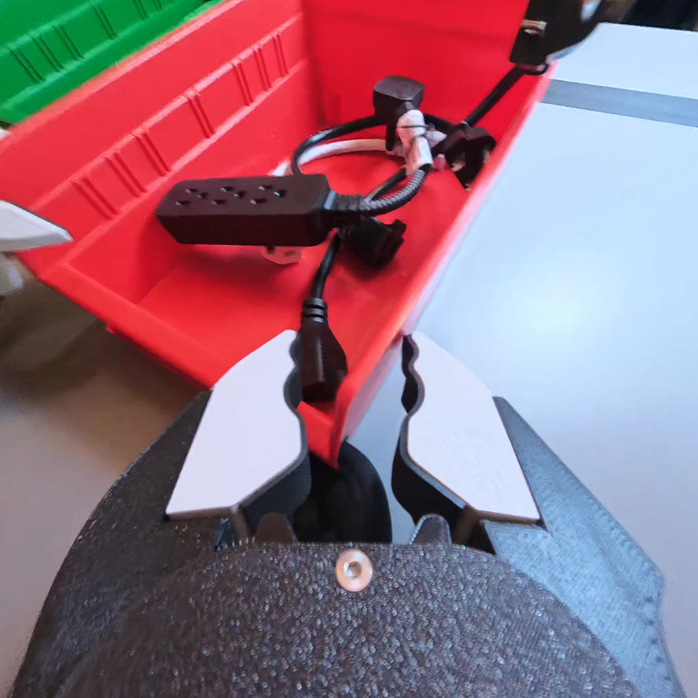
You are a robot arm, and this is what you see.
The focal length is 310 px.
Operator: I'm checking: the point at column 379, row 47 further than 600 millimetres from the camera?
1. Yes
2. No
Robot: 2.
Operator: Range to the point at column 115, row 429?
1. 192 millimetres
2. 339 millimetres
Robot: 1.
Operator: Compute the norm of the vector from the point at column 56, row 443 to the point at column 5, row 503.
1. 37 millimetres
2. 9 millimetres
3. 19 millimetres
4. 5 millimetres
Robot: 1.
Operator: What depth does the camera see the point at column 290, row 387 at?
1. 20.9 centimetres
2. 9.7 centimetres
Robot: 2.
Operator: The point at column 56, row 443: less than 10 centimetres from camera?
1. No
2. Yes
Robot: 1.
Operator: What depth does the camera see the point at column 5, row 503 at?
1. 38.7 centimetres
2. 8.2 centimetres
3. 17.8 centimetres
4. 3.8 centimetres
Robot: 3.
